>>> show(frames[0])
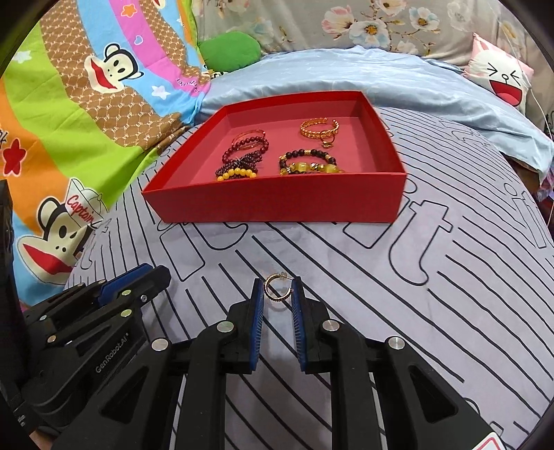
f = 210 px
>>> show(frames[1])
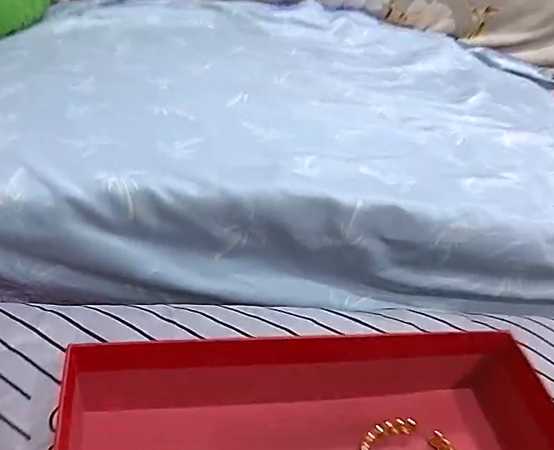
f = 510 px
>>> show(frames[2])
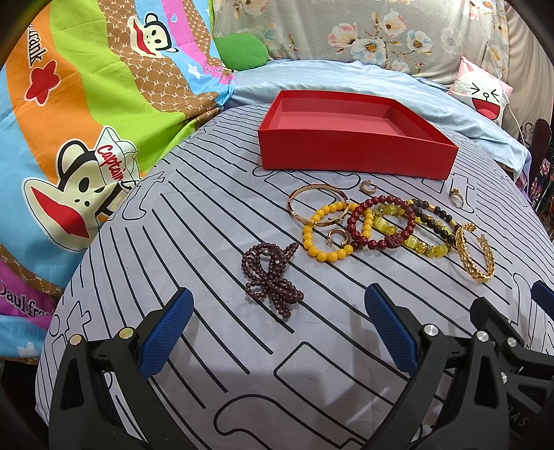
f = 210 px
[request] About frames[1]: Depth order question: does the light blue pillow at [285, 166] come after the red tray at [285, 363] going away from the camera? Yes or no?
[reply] Yes
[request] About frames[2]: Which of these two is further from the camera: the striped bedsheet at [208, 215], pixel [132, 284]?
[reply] The striped bedsheet at [208, 215]
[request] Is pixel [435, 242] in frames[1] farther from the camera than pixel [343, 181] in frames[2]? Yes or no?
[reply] Yes
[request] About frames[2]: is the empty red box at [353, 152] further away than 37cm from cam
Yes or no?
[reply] No
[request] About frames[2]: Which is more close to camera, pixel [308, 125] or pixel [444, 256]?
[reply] Pixel [444, 256]
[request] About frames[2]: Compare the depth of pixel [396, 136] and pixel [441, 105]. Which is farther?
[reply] Pixel [441, 105]
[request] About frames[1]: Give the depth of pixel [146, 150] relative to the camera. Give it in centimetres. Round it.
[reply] Roughly 41cm
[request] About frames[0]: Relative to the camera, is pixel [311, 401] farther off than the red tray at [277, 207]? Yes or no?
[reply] No
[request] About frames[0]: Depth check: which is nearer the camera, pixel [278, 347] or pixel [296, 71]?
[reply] Pixel [278, 347]
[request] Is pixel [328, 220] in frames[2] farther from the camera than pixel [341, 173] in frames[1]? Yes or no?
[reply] No
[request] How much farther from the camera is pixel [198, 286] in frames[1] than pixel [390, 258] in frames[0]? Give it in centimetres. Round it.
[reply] 25cm
